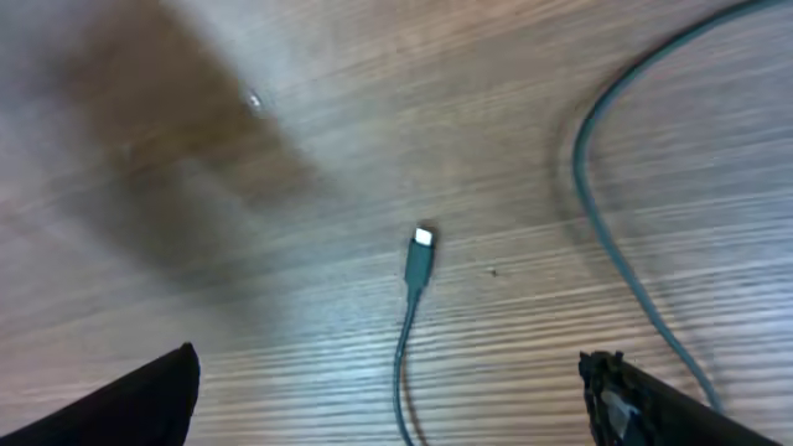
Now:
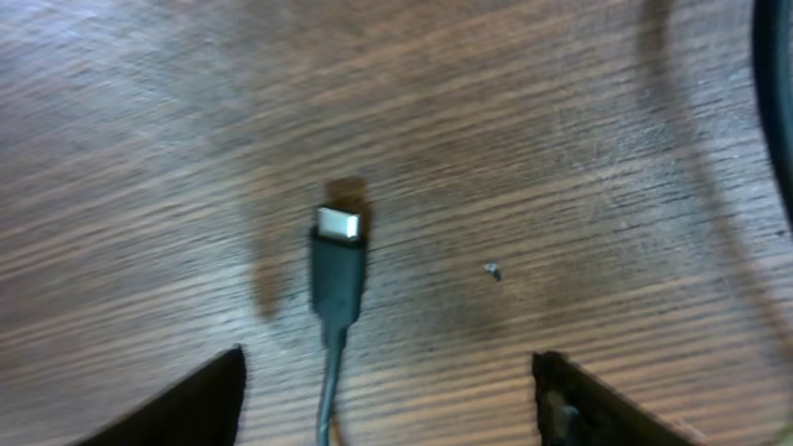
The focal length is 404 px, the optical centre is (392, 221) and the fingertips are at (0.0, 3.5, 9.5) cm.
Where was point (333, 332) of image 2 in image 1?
[412, 294]
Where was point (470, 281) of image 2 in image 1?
[481, 275]
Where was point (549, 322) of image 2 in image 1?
[522, 305]
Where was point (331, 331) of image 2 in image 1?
[411, 294]
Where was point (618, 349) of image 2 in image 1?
[564, 329]
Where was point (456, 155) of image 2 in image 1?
[475, 213]
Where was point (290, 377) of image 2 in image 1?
[385, 324]
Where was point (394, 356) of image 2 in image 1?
[441, 317]
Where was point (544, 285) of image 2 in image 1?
[517, 282]
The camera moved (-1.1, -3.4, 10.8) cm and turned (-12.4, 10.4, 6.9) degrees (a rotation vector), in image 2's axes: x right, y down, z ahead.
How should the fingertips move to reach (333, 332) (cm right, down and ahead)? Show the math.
Same point in image 1: (412, 294)
Lens distortion: small
Without the rotation = (412, 294) rotated by (12.4, -10.4, -6.9) degrees = (342, 207)
Disparity in y = 207 - 332 = -125 px
Pixels from centre = 207 - 221 = -14 px
Depth = (focal length * move down - pixels from centre * move ahead) / disparity = (404 * (-3.4) - (-14) * 10.8) / (-125) = (-1373.6 - (-151.2)) / (-125) = -1222.4 / (-125) = 9.8 cm
Right of the camera = (x - centre x) * depth / focal length = (333 - 392) * 9.8 / 404 = -1.4 cm
Down from the camera = (y - centre y) * depth / focal length = (332 - 221) * 9.8 / 404 = 2.7 cm
Offset = (right, down, depth) - fingertips = (-1.4, 2.7, 9.8) - (0.0, 3.5, 9.5) = (-1.4, -0.8, 0.3) cm
Would closing now pinch that exact spot? maybe
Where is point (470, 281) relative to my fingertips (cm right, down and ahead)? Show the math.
Same point in image 1: (481, 275)
Lens distortion: small
Without the rotation = (481, 275) rotated by (12.4, -10.4, -6.9) degrees = (406, 180)
Disparity in y = 180 - 281 = -101 px
Pixels from centre = 180 - 221 = -41 px
Depth = (focal length * move down - pixels from centre * move ahead) / disparity = (404 * (-3.4) - (-41) * 10.8) / (-101) = (-1373.6 - (-442.8)) / (-101) = -930.8 / (-101) = 9.2 cm
Right of the camera = (x - centre x) * depth / focal length = (470 - 392) * 9.2 / 404 = 1.8 cm
Down from the camera = (y - centre y) * depth / focal length = (281 - 221) * 9.2 / 404 = 1.4 cm
Offset = (right, down, depth) - fingertips = (1.8, 1.4, 9.2) - (0.0, 3.5, 9.5) = (1.8, -2.1, -0.3) cm
Would closing now pinch that exact spot? no
